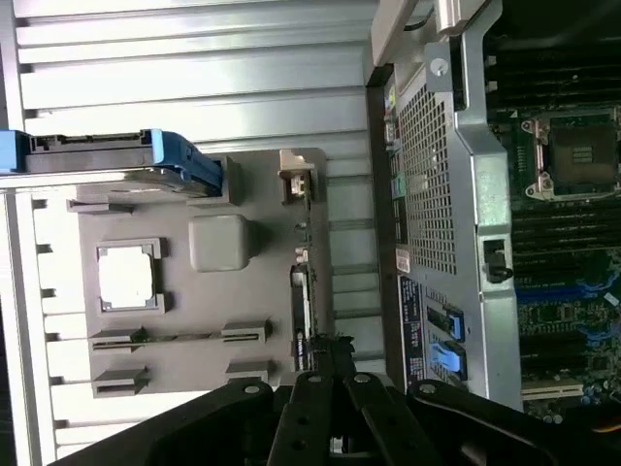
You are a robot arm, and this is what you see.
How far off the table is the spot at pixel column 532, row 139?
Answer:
roughly 16 mm
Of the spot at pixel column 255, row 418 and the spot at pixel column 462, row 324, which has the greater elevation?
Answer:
the spot at pixel column 255, row 418
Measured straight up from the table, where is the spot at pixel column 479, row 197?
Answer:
roughly 164 mm
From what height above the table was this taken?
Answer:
roughly 339 mm
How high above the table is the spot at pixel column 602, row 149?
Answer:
roughly 15 mm
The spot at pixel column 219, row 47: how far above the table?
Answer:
roughly 0 mm
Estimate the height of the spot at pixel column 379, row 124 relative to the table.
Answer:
roughly 16 mm
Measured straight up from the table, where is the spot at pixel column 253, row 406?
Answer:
roughly 243 mm
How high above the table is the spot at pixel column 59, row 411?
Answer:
roughly 0 mm
